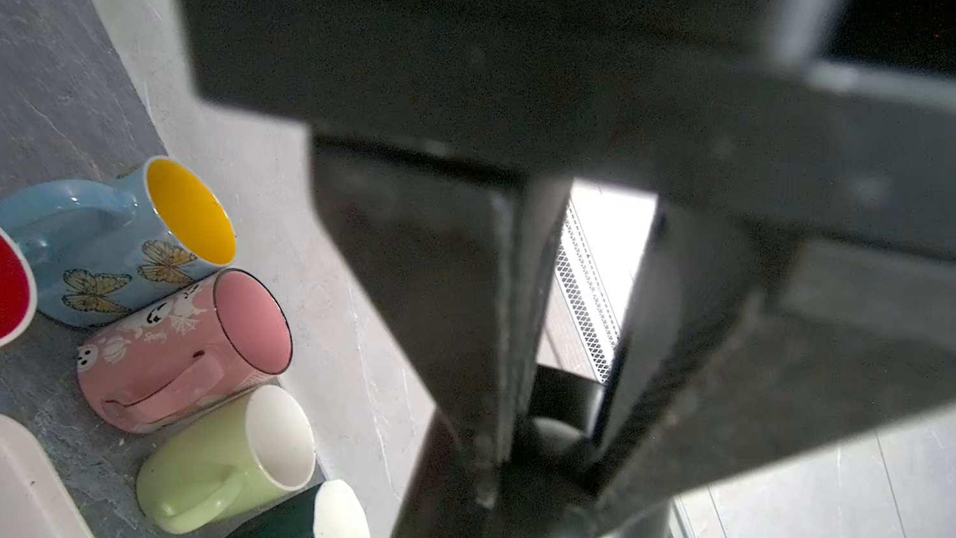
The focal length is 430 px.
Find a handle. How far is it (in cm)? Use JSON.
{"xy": [41, 217], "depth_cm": 24.9}
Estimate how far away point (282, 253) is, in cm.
56.5
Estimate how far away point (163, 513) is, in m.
0.307
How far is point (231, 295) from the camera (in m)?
0.342
